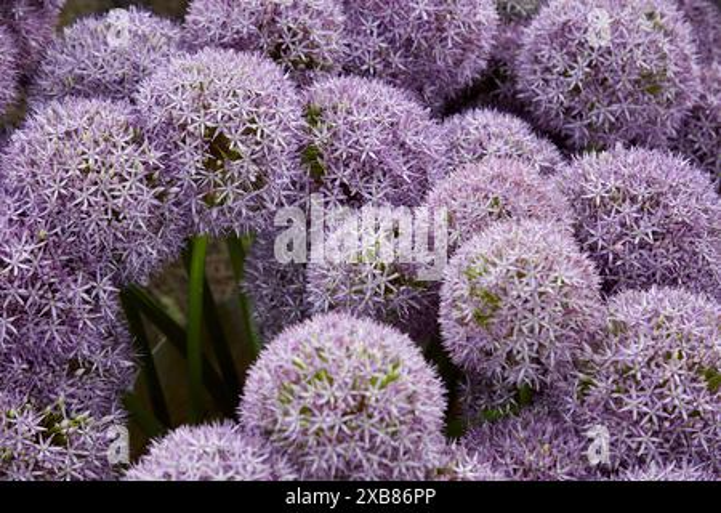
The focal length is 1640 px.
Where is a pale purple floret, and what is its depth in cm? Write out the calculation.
Pixel: (346, 401)
Edges: (250, 372), (441, 428)
Size in pixels = √((441 − 250)² + (428 − 372)²) = 199 px
Physical size ≈ 12.3 cm
Depth = focal length × physical size / size in pixels = 1640 × 12.3 / 199 = 101.4 cm
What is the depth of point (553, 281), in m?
1.07
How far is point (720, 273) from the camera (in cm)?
121.8
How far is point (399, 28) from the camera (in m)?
1.30
